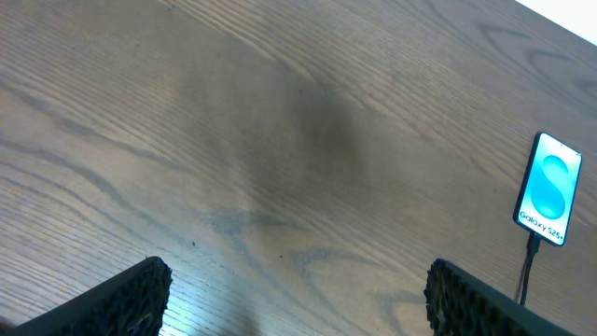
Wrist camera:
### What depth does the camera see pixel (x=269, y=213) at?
34.7 centimetres

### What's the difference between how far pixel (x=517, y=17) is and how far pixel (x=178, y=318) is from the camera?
21.7 centimetres

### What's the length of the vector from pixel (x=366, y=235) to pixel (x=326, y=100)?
18.0 centimetres

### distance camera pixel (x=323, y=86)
40.5 centimetres

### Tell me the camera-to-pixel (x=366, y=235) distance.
36.3 centimetres

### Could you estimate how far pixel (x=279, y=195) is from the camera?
35.5 centimetres

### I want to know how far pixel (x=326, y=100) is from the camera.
40.1 centimetres

